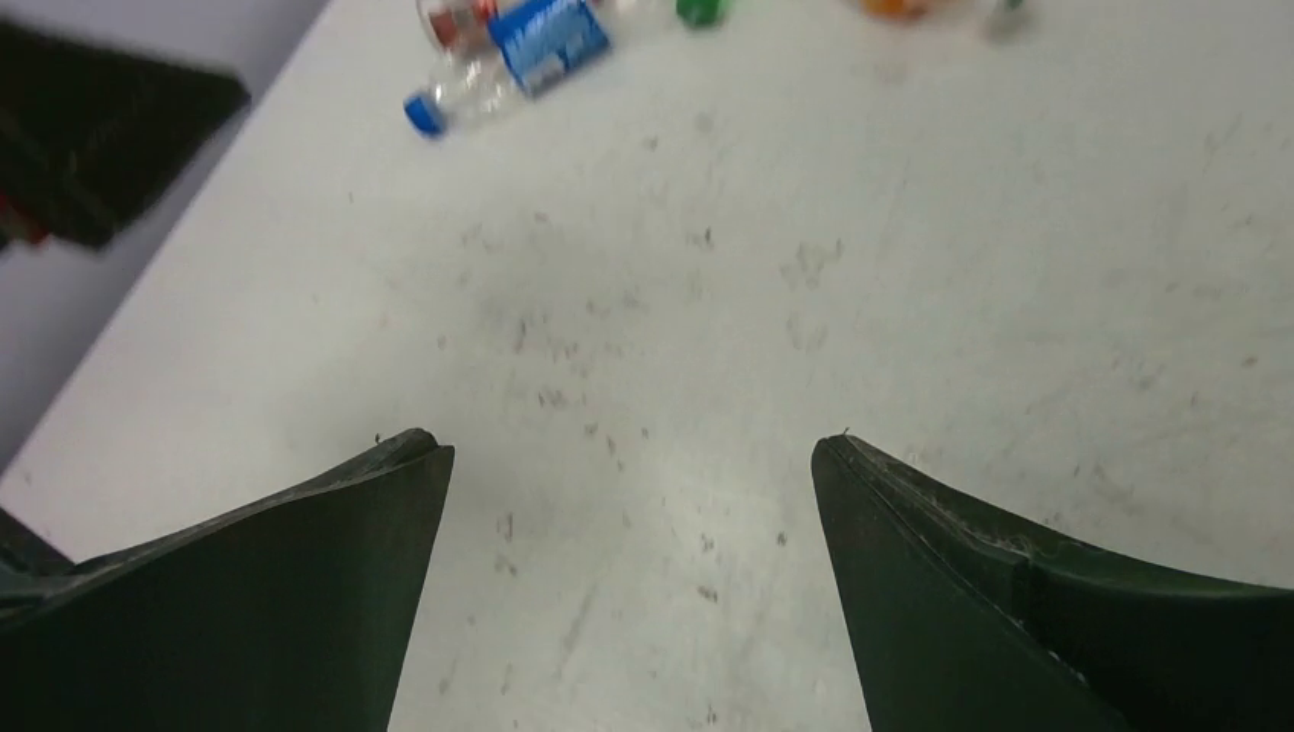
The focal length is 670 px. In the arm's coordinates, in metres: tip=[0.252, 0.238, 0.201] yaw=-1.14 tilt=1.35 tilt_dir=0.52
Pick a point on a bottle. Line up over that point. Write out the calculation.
Bottle: at (550, 34)
Going straight down, the gripper lands at: (777, 575)
Gap right in the image ~ -0.124 m
Gap up in the image ~ 0.382 m
Image right, in the arm's axes = (cos(yaw), sin(yaw)) = (cos(-1.14), sin(-1.14)) = (0.418, -0.909)
Image up, in the arm's axes = (-sin(yaw), cos(yaw)) = (0.909, 0.418)
Move = gap right * image right + gap up * image up = -0.124 * (0.418, -0.909) + 0.382 * (0.909, 0.418) = (0.295, 0.272) m
New position = tip + move = (0.252, 0.238) + (0.295, 0.272) = (0.547, 0.510) m
Length of the move = sqrt(0.295**2 + 0.272**2) = 0.401 m
Lined up already (within 0.02 m)? 0.401 >= 0.02, so no
